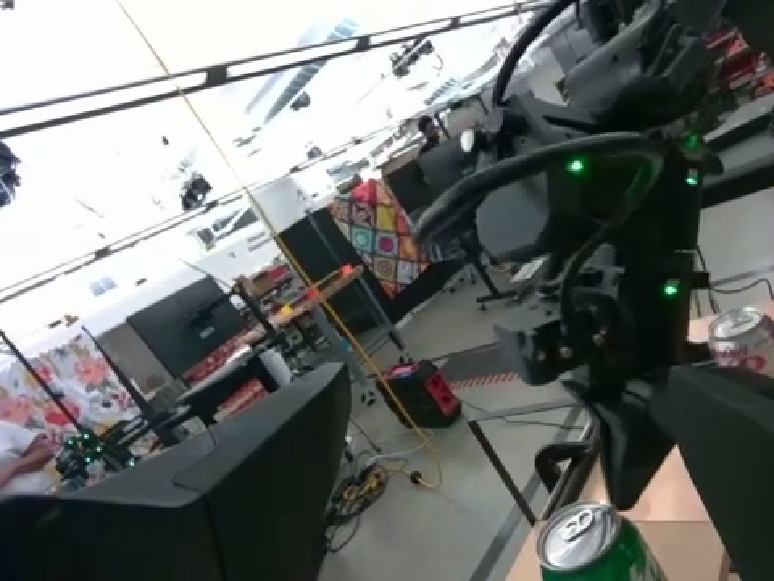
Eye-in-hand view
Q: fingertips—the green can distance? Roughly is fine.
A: Right now, the green can is 25 centimetres from the gripper tips.
